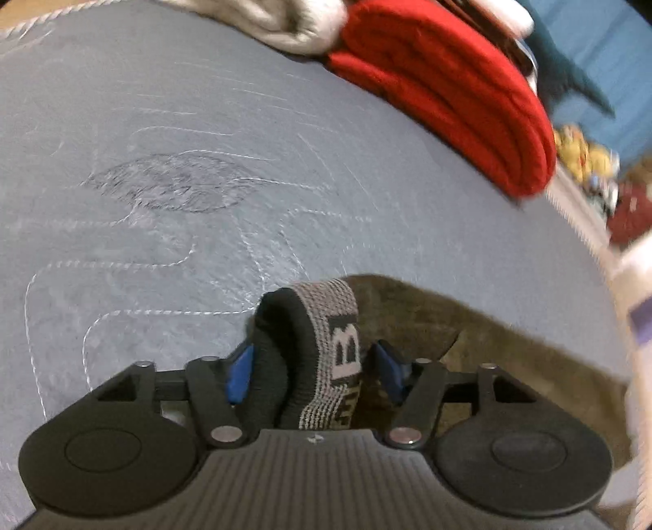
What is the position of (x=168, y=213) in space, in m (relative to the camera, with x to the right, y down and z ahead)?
(-0.106, -0.043, 0.193)

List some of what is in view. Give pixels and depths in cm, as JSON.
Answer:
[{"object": "red blanket", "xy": [448, 90], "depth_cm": 49.2}]

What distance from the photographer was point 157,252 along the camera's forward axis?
0.174m

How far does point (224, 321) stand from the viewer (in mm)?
173

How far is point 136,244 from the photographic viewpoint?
0.558 ft

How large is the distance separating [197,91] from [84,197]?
8.37 inches

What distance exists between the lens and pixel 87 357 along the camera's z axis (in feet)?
0.399

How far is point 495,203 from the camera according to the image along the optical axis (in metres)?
0.530

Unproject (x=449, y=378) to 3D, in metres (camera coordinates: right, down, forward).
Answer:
(0.043, 0.035, 0.089)

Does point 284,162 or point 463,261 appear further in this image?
point 463,261

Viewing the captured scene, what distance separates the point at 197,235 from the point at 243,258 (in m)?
0.036

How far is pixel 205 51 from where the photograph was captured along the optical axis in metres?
0.377

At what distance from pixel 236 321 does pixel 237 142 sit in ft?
0.612

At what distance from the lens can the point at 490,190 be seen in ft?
1.830

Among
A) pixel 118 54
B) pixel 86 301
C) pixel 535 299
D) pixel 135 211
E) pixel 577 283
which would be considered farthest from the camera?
pixel 577 283

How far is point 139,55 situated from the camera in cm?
29.6

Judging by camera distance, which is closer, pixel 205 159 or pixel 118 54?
pixel 205 159

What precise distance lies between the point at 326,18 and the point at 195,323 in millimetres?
593
